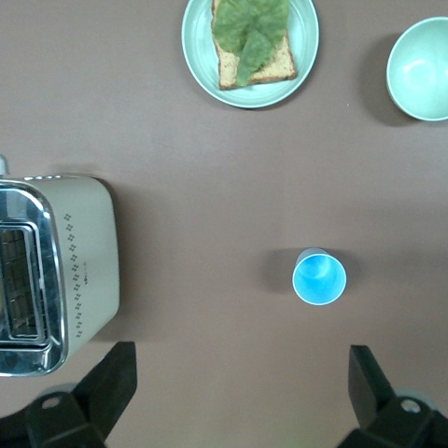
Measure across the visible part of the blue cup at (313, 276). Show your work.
True size ~ 8.3 cm
Edges: (293, 276), (345, 276)
Apparent size = 345 - 293 = 52 px
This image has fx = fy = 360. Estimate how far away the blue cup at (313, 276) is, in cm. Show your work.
Depth = focal length * true size / apparent size = 360 * 8.3 / 52 = 57.5 cm
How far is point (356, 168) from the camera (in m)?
0.572
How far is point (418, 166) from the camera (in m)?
0.568
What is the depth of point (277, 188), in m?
0.581
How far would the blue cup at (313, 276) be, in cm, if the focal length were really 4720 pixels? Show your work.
Depth = focal length * true size / apparent size = 4720 * 8.3 / 52 = 753.4 cm
